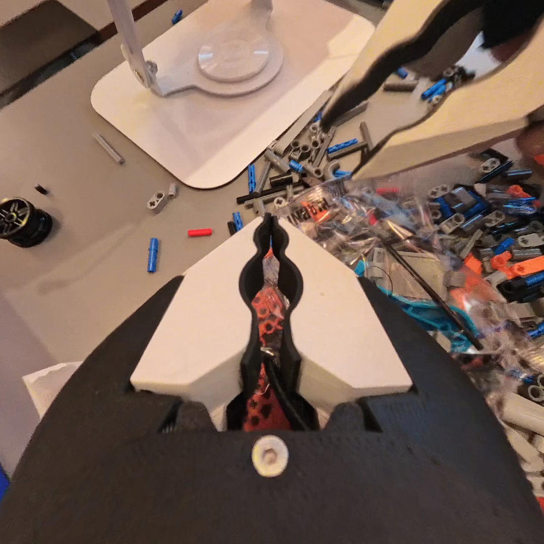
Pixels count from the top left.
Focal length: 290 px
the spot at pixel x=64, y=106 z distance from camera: 9.9 inches.
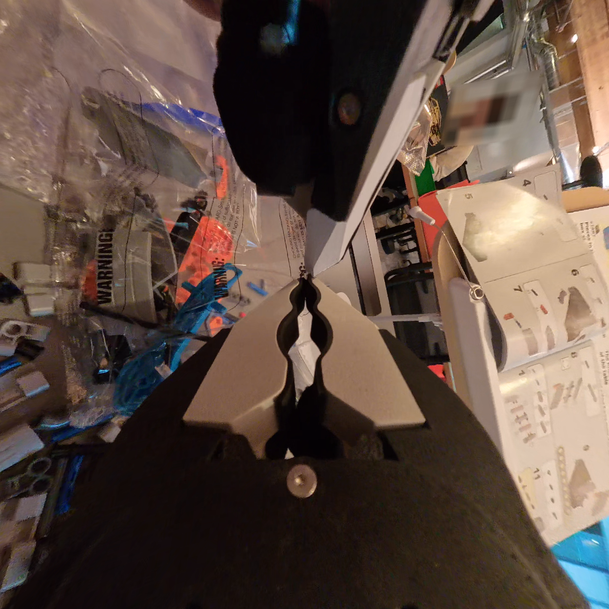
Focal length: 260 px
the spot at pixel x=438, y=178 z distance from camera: 81.7 inches.
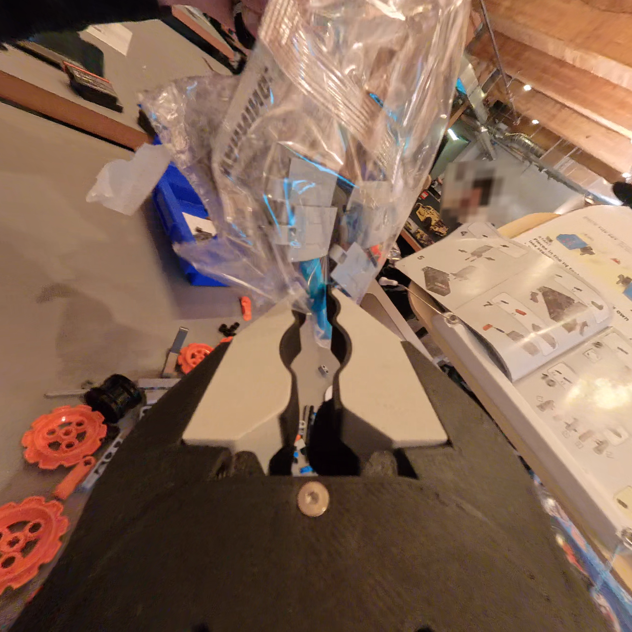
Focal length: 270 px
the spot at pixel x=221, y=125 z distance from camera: 3.6 inches.
